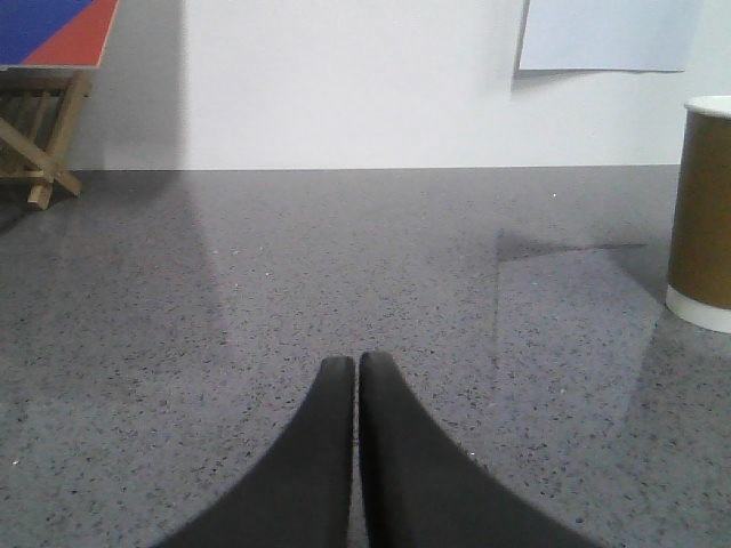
Query: What's the extra depth of the spot at pixel 81,24 beyond the spot at pixel 158,481?
A) 12.2 centimeters
B) 20.2 centimeters
Result: B
Query: 50 centimeters: is the spot at pixel 637,493 farther than that from the camera?
A) No
B) Yes
Result: A
Query: Find the depth of the spot at pixel 126,243.
A) 70.5 centimeters
B) 45.3 centimeters
Result: B
Query: Which one is deeper in the image, the spot at pixel 430,483 or the spot at pixel 54,274?
A) the spot at pixel 54,274
B) the spot at pixel 430,483
Result: A
Query: Could you work out the distance between the spot at pixel 430,483 and the spot at pixel 54,274?
A) 20.5 centimeters
B) 39.7 centimeters
Result: B
Query: Based on this photo, what's the distance between the spot at pixel 81,24 and the spot at pixel 637,493?
A) 22.2 centimeters
B) 95.8 centimeters
C) 46.1 centimeters
Result: C
Query: How far off is the spot at pixel 42,159 from whoever took this picture?
A) 51.8 centimeters
B) 32.0 centimeters
Result: A
Query: Now find how far the spot at pixel 42,159 is from the spot at pixel 158,481.
A) 39.6 centimeters
B) 12.2 centimeters
C) 22.0 centimeters
Result: A
